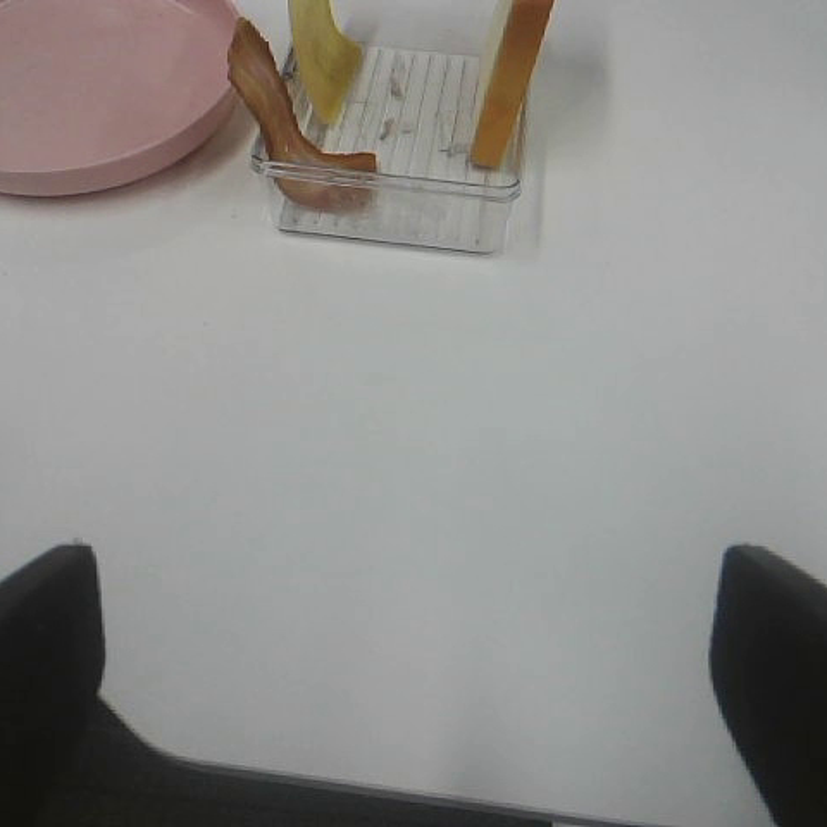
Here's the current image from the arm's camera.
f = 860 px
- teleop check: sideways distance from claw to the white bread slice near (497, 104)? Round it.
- The side offset from the fingertips to the white bread slice near (497, 104) works out to 5 centimetres to the right.
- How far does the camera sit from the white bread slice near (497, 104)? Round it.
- From the viewpoint of this photo, the white bread slice near (497, 104) is 45 centimetres away.
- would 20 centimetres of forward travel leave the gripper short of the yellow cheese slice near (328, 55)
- yes
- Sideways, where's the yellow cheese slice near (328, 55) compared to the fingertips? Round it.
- The left-right offset of the yellow cheese slice near (328, 55) with respect to the end effector is 4 centimetres to the left.
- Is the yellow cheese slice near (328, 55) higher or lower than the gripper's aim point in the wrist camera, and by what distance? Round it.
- In the wrist camera image, the vertical offset of the yellow cheese slice near (328, 55) from the gripper's pointing line is 7 centimetres up.
